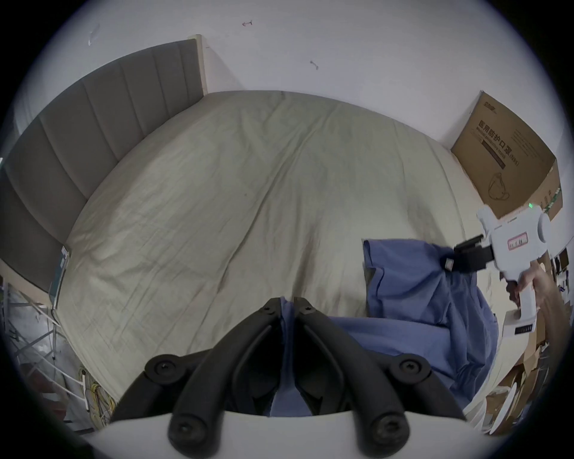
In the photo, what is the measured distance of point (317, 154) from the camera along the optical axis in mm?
362

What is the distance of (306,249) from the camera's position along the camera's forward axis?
0.786ft

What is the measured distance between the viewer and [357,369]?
0.044 m

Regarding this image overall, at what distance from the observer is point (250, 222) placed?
25.5cm

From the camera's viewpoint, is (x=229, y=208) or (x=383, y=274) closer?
(x=383, y=274)

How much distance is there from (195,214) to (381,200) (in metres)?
0.346

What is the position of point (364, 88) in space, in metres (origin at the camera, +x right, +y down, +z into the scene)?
(0.378, -0.692, 0.584)

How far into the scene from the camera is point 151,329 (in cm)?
15.6

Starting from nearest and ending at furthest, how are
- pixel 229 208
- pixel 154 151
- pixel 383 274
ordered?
pixel 383 274 → pixel 229 208 → pixel 154 151

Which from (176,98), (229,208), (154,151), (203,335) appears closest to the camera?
(203,335)

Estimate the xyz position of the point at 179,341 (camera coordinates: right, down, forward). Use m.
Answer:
(-0.137, 0.141, 0.157)

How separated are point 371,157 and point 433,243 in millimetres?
260

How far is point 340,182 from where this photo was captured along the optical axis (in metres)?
0.317

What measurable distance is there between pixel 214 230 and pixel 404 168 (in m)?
0.493

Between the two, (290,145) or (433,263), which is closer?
(433,263)

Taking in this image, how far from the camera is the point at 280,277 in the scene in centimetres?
21.6

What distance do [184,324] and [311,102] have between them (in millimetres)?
813

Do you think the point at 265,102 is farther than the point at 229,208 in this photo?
Yes

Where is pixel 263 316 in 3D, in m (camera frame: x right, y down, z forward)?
(-0.013, 0.047, 0.085)

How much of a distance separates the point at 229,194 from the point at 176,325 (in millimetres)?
223

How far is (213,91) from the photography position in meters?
0.686

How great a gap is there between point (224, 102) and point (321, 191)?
63.0 cm

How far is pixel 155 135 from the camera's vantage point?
41.8 cm
